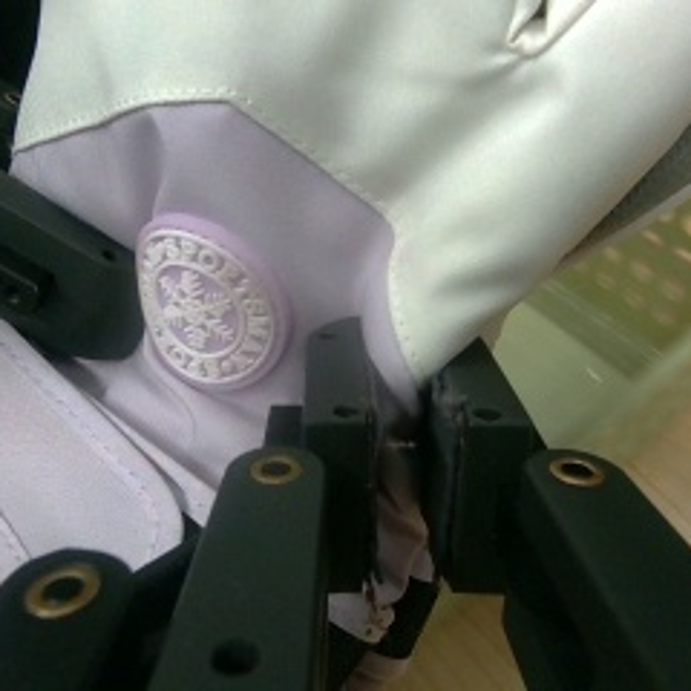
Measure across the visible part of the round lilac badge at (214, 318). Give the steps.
True size: about 3.0 cm
Opposite edges: (139, 243), (267, 371)
Size in the image = sqrt((267 - 139)^2 + (371 - 243)^2) = 181 px
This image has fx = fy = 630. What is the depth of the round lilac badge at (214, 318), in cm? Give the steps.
Depth = focal length * true size / size in the image = 630 * 3.0 / 181 = 10.4 cm
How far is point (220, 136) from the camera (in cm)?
8.9
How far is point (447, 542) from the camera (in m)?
0.083
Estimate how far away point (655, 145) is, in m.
0.077
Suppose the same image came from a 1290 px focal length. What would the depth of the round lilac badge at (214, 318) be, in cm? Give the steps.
Depth = focal length * true size / size in the image = 1290 * 3.0 / 181 = 21.4 cm
